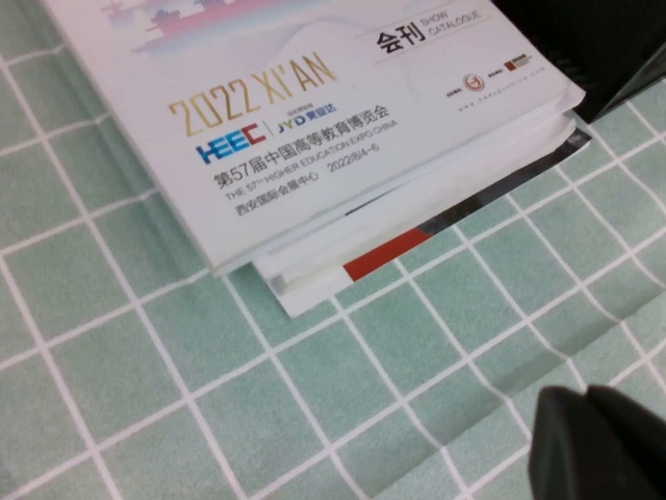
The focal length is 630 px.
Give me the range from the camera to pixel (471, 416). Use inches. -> 11.1 in
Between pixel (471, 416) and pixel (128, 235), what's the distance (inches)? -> 6.9 in
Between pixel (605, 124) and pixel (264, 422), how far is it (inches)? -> 10.5 in
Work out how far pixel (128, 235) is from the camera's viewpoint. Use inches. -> 11.3 in
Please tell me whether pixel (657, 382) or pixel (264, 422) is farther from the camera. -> Pixel (657, 382)
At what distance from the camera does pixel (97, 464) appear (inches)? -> 9.6 in
